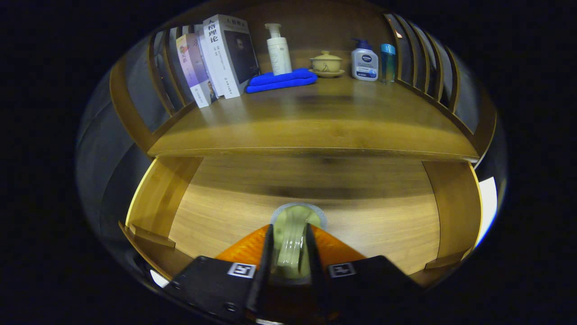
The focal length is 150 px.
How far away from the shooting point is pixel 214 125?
6.80 inches

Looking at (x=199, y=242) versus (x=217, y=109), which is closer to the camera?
(x=199, y=242)

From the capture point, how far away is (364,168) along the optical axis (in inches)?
9.04

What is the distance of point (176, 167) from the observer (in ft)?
0.725

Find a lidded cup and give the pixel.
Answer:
[326, 63]

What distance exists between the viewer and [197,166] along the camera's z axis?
0.916 ft

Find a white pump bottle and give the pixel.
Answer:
[278, 52]

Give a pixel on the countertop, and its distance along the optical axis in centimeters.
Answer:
[315, 126], 13.4 centimeters

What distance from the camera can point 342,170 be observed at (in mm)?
233

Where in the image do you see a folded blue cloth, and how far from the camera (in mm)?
(281, 80), 225 mm

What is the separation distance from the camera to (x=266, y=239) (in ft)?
0.354

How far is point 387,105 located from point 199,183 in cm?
35.7

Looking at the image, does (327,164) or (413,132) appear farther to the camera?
(327,164)

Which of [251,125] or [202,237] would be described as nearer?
[251,125]

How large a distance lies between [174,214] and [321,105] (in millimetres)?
328

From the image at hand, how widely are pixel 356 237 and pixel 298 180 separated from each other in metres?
0.130

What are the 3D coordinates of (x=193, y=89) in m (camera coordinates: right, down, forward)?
(-0.196, -0.182, 0.202)

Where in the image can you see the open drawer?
[383, 226]

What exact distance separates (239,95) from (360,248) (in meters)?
0.349

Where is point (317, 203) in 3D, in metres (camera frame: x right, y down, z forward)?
(0.036, 0.056, 0.199)

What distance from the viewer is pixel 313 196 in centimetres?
20.8

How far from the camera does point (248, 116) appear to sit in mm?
170
